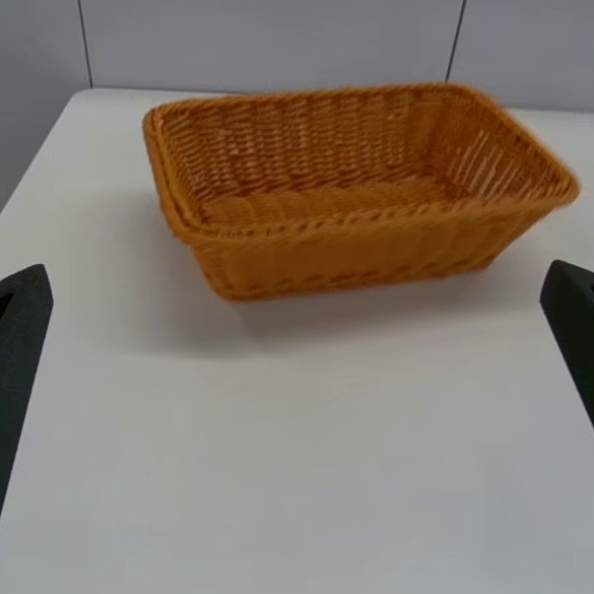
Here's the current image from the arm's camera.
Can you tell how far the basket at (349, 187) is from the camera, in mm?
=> That's 609 mm.
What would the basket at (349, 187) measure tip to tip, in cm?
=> My estimate is 29.7 cm.
